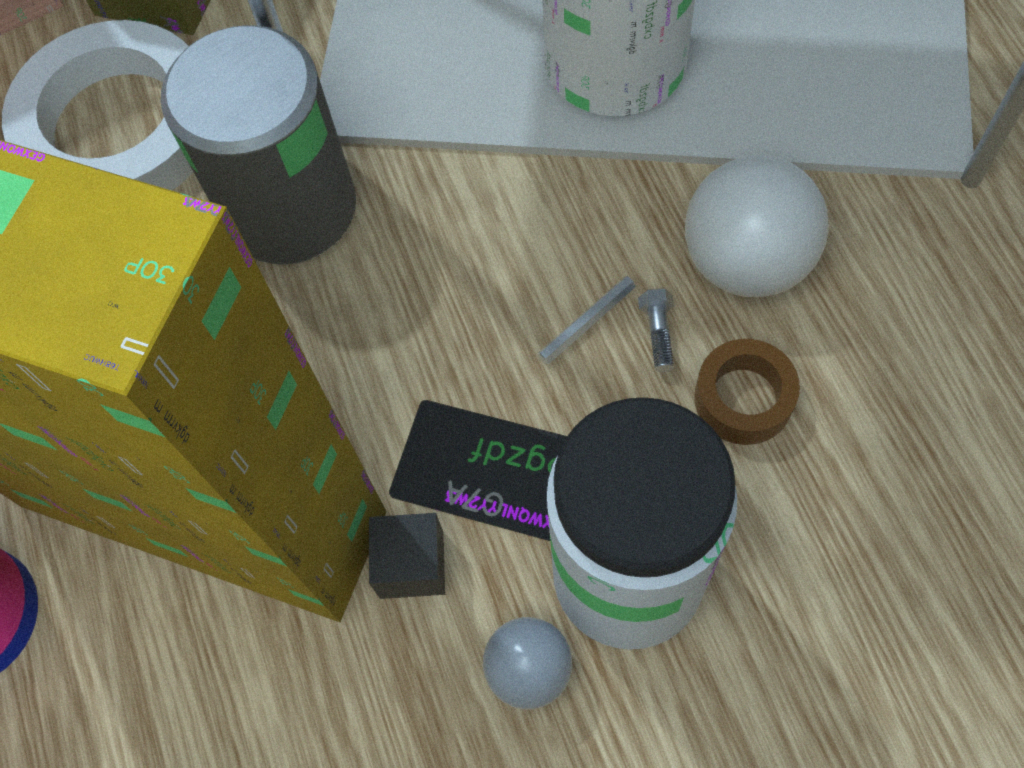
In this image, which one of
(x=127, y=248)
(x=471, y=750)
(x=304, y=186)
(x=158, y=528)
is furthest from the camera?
(x=304, y=186)

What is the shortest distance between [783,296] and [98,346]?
0.39m

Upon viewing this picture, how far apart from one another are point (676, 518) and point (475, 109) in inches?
12.77

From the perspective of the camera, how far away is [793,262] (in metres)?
0.54

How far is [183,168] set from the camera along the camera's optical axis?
0.63 metres

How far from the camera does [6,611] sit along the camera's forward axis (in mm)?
517

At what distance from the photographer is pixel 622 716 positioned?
51.3 centimetres

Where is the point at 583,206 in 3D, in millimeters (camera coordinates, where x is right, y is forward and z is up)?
(39, 620, 97)

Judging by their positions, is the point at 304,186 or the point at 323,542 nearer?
the point at 323,542

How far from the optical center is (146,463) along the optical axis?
1.154 feet

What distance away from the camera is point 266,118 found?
0.52 metres

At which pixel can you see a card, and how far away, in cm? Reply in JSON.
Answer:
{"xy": [478, 468], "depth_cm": 56.3}

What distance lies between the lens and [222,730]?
52.0 cm

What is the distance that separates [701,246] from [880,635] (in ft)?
0.66

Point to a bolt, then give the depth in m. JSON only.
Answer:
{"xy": [659, 325], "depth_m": 0.576}

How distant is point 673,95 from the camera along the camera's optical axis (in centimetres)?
63.8

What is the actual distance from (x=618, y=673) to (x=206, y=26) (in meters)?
0.45

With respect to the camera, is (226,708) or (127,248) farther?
(226,708)

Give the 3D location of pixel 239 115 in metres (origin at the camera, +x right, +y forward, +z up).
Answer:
(-0.125, 0.521, 0.123)
